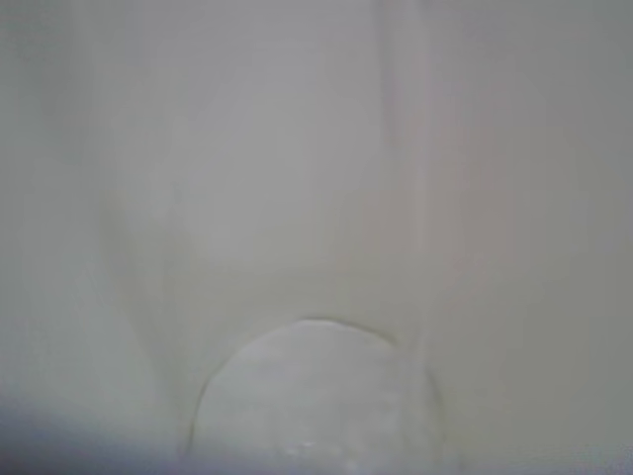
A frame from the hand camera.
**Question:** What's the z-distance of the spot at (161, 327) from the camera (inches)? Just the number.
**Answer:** 7.1

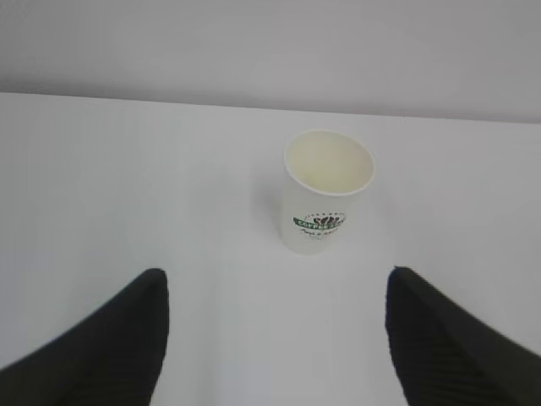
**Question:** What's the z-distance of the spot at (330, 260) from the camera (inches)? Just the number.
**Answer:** 17.9

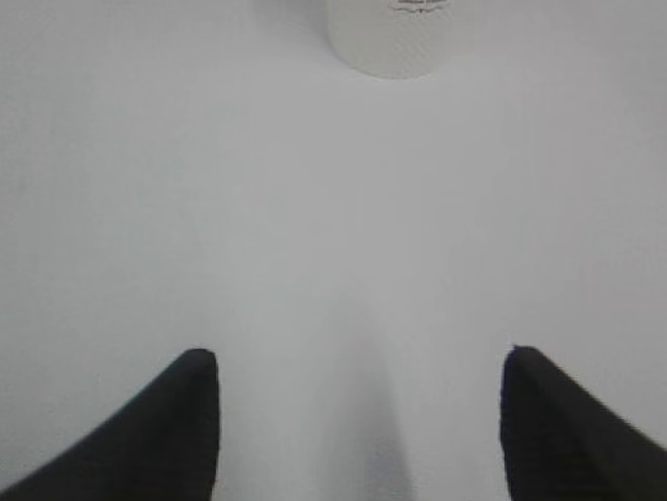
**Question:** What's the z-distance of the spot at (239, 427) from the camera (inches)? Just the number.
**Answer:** 7.3

